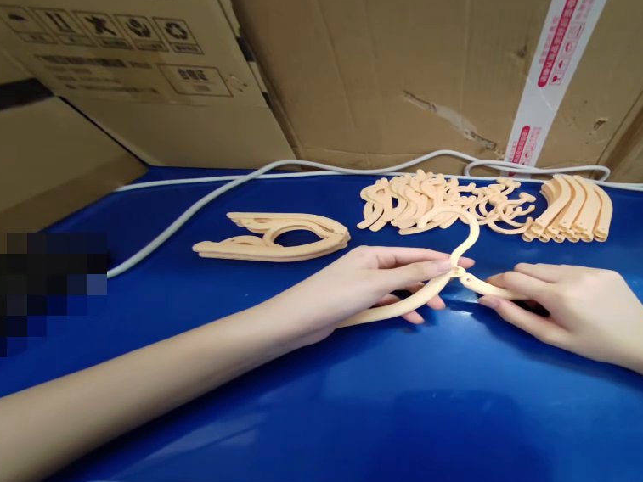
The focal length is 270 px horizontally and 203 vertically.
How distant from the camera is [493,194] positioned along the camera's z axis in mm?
283

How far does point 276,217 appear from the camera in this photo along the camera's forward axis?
0.338 metres

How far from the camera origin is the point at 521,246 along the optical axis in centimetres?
25.1

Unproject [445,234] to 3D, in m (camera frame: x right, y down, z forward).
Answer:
(0.125, -0.011, 0.273)

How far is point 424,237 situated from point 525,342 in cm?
16.6

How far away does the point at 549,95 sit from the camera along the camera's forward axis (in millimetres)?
240

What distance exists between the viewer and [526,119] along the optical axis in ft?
0.884

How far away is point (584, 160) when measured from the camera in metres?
0.273

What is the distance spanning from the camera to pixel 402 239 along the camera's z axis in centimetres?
28.3

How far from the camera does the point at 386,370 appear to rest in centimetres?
18.5

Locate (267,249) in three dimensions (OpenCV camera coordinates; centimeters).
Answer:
(-4.4, 1.2, 30.1)

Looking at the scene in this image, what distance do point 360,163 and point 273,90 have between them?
0.127 meters

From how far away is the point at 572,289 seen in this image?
0.409ft

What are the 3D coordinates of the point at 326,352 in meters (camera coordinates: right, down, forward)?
(0.003, 0.107, 0.208)
